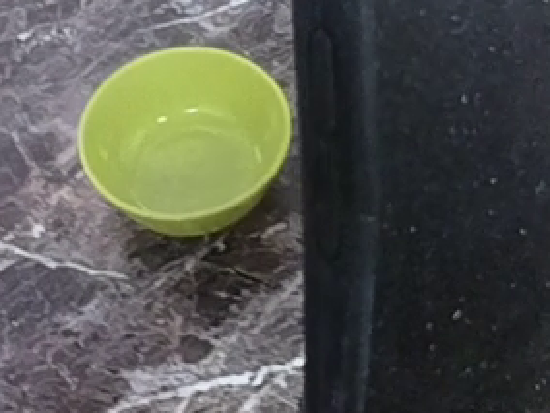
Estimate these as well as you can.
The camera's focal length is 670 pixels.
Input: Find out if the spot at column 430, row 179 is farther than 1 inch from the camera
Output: yes
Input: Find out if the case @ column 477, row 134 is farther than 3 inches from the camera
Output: yes
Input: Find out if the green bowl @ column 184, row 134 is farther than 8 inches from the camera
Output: yes
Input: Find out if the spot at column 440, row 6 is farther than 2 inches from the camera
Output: yes
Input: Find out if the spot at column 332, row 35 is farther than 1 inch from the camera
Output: yes
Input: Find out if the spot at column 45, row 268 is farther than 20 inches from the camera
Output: no
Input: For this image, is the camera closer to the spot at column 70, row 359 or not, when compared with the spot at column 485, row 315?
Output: no
